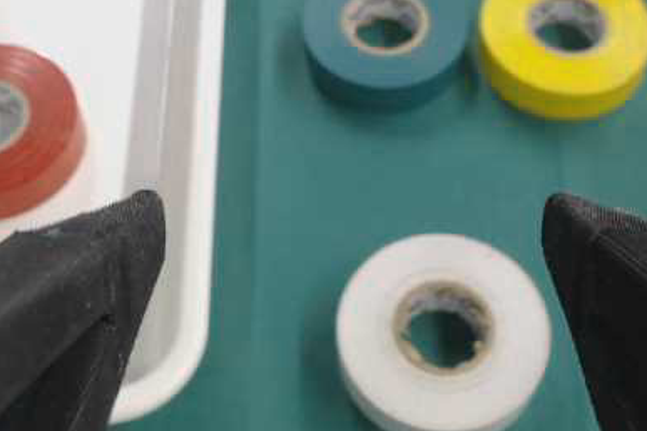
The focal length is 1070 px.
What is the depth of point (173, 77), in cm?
46.8
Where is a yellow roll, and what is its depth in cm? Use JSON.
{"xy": [552, 81], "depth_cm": 45.0}
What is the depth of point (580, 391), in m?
0.398
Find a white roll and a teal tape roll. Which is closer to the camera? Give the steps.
White roll: at (427, 405), depth ≈ 37.5 cm
Teal tape roll: at (360, 70), depth ≈ 45.1 cm
Depths: 37.5 < 45.1
Closer: white roll
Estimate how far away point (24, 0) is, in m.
0.494
